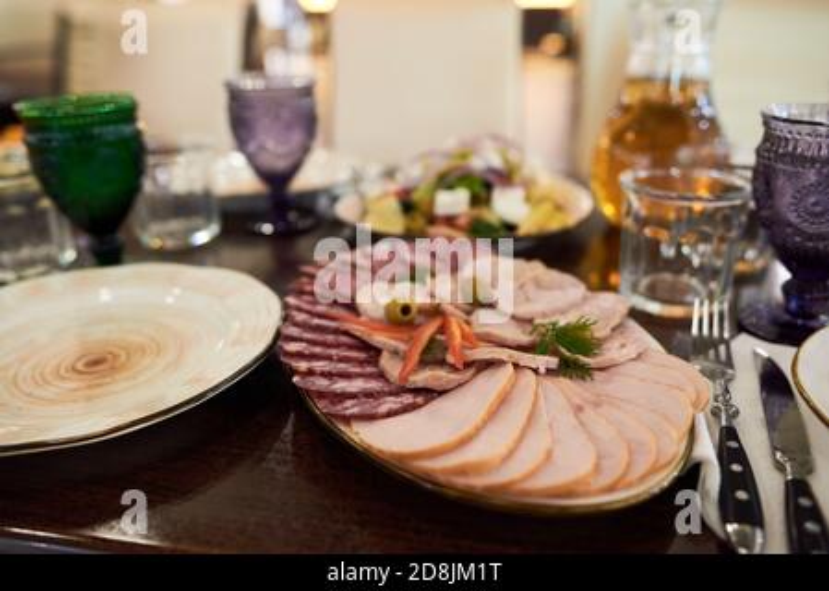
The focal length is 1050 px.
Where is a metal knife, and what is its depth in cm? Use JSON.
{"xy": [791, 458], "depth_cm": 63.7}
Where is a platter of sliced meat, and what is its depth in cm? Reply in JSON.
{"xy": [493, 385], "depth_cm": 66.4}
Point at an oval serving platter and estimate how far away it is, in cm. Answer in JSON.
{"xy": [508, 501], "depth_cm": 58.4}
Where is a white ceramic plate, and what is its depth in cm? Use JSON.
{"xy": [564, 185], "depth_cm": 114.2}
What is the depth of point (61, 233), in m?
1.026
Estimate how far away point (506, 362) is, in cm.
68.8
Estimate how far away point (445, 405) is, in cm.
65.9
